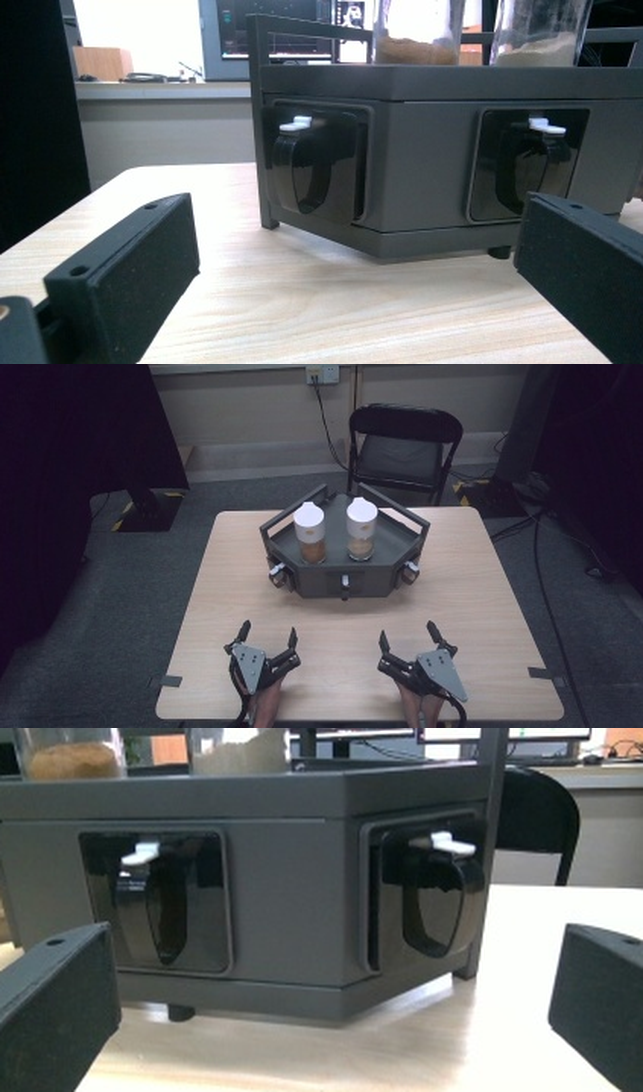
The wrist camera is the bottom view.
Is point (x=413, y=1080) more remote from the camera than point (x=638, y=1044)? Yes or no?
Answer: yes
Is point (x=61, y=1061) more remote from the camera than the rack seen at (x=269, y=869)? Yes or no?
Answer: no
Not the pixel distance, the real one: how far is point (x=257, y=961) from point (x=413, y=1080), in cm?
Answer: Close to 9.3 cm.
